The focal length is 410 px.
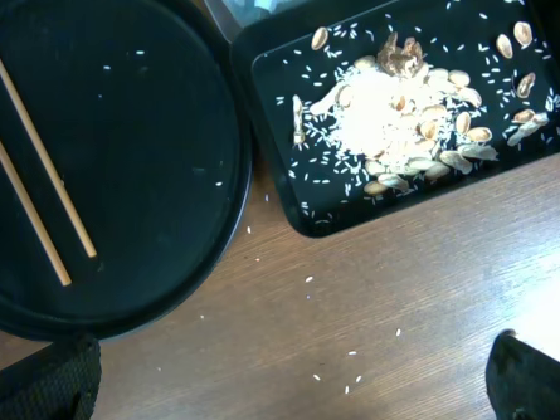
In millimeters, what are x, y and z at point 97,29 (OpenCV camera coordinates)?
(-178, -177, 400)

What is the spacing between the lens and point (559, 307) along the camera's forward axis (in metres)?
0.34

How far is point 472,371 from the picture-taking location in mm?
353

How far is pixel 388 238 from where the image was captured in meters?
0.36

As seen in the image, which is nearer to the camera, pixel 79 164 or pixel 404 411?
pixel 404 411

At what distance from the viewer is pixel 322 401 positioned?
372 millimetres

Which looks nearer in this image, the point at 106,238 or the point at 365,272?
the point at 365,272

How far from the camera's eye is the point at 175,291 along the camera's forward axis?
1.256 ft

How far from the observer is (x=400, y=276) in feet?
1.19

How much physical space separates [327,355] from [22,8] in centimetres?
45.3

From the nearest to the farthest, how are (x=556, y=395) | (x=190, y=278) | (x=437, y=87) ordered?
(x=556, y=395) → (x=437, y=87) → (x=190, y=278)

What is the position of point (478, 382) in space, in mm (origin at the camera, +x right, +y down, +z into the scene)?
(174, 152, 352)

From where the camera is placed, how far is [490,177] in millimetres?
350

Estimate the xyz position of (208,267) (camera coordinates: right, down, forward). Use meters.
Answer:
(-0.064, 0.051, 0.367)

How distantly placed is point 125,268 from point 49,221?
92 millimetres

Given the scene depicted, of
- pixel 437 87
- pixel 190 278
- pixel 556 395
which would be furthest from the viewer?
pixel 190 278

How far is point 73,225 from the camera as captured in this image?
404 millimetres

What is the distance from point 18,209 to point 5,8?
0.660ft

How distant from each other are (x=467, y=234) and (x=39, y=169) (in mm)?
412

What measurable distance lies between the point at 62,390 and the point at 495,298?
35.6 cm

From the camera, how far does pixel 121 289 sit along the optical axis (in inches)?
15.62

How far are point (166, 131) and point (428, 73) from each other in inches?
9.60

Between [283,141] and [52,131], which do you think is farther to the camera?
[52,131]
